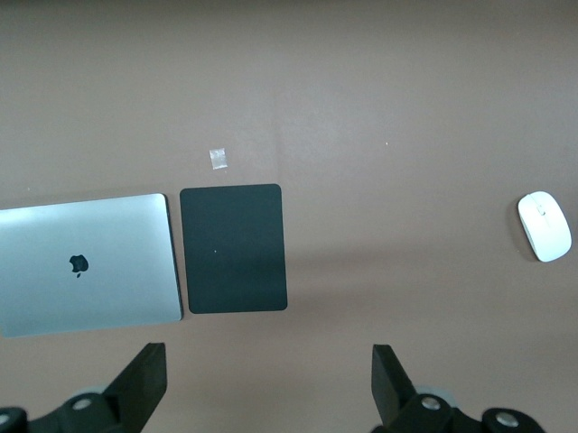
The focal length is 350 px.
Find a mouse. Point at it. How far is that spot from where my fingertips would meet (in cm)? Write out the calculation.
Where the fingertips would meet: at (269, 352), depth ≈ 16.4 cm
Mouse: at (545, 223), depth ≈ 54.0 cm
Ahead = object depth − fingertip depth = 54.0 − 16.4 = 37.6 cm
Right of the fingertips ≈ 40.5 cm
Down from the fingertips ≈ -5.8 cm
Total distance = √(ahead² + right² + down²) = √(37.6² + 40.5² + (-5.8)²) = 55.6 cm
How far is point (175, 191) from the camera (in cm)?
55.8
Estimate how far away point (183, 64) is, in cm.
53.8
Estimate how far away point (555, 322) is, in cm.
57.2
